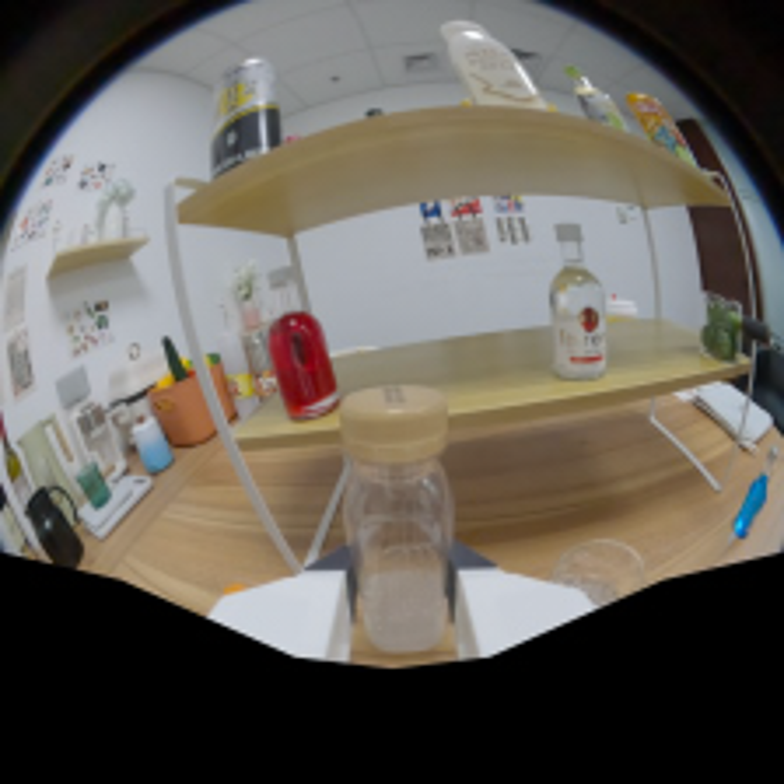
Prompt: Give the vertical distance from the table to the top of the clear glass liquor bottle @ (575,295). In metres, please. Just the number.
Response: 0.251

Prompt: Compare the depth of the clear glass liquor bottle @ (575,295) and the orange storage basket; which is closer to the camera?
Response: clear glass liquor bottle

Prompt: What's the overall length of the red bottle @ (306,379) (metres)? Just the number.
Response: 0.067

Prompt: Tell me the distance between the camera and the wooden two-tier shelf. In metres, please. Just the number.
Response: 0.157

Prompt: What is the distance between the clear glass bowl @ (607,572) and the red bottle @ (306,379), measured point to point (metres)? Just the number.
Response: 0.237

